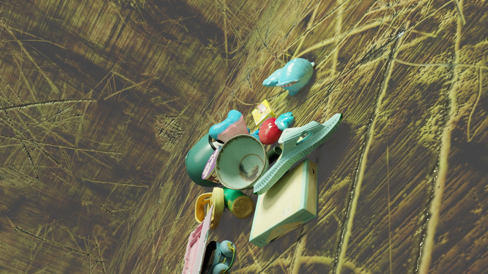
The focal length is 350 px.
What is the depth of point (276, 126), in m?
1.054
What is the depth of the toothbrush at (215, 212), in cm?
120.1
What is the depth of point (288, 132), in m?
0.963
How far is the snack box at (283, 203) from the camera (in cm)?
80.0
